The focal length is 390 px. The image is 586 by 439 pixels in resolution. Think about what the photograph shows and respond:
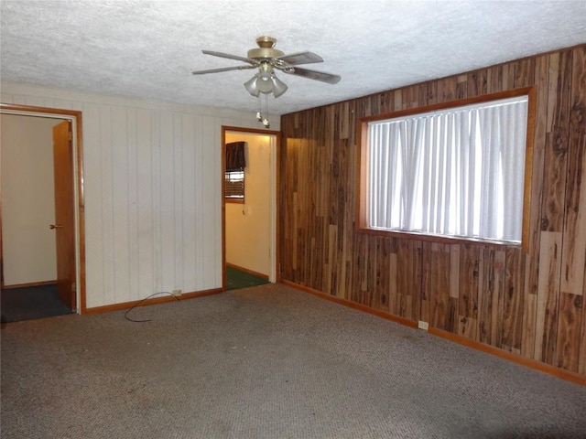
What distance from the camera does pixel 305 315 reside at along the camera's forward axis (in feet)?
14.0

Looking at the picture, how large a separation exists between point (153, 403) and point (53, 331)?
6.11 ft

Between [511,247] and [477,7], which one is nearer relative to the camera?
[477,7]

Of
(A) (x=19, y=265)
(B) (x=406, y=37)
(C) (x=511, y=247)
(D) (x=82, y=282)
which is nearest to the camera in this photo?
(B) (x=406, y=37)

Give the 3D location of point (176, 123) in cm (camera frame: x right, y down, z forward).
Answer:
(-141, -115, 472)

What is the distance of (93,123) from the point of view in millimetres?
4211

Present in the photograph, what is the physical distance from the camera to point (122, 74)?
3457mm

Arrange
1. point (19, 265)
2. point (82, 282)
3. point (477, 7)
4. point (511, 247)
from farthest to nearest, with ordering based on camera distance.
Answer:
1. point (19, 265)
2. point (82, 282)
3. point (511, 247)
4. point (477, 7)

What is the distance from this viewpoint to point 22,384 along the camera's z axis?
107 inches

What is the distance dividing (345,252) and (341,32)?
2.67 metres

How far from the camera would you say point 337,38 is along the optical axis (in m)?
2.59

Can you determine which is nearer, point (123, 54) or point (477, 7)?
point (477, 7)

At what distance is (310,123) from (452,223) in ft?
7.44

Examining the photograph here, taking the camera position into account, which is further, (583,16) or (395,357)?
(395,357)

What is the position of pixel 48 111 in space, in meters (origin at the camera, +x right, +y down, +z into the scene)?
(-2.47, -1.10, 3.97)

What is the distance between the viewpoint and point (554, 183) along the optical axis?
9.39 ft

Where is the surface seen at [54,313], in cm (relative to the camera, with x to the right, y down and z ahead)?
(-263, 103, 432)

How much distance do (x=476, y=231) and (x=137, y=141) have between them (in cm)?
368

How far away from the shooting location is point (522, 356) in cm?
310

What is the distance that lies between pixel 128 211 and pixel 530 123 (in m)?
4.03

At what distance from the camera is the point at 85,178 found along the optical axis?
421cm

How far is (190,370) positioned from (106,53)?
246cm

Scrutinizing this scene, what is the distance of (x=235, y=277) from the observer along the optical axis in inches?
240
